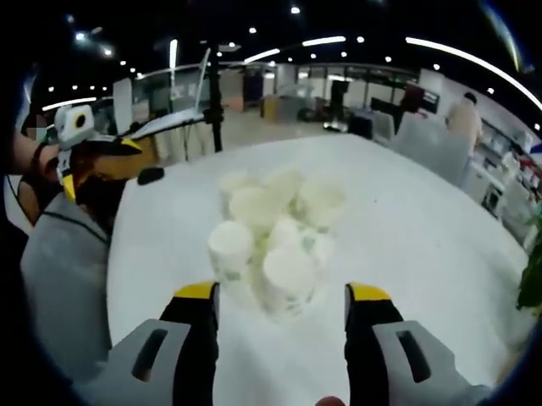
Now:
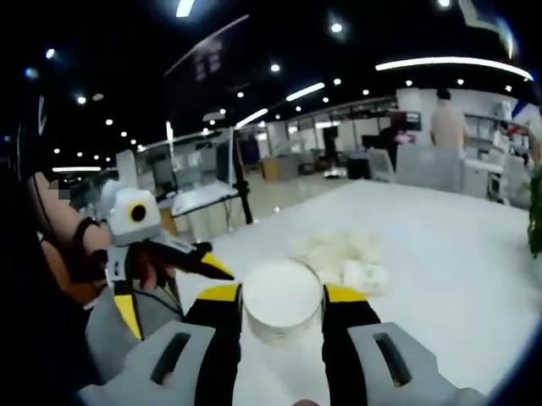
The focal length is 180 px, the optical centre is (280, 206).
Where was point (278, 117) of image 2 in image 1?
[290, 60]
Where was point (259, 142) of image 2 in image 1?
[265, 80]
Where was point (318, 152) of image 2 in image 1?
[323, 102]
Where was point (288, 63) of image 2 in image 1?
[310, 9]
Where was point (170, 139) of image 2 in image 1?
[172, 68]
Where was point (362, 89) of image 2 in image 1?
[385, 55]
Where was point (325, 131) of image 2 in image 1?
[335, 83]
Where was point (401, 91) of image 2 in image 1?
[426, 72]
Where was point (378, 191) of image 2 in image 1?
[368, 151]
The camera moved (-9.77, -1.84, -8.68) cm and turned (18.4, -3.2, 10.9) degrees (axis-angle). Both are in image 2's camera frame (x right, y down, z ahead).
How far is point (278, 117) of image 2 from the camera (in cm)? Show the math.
Same point in image 1: (290, 60)
Lens distortion: too large to triangulate
Depth by eye ≈ 571.1 cm
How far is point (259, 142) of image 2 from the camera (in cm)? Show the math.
Same point in image 1: (265, 80)
Lens distortion: too large to triangulate
Depth by eye ≈ 596.9 cm
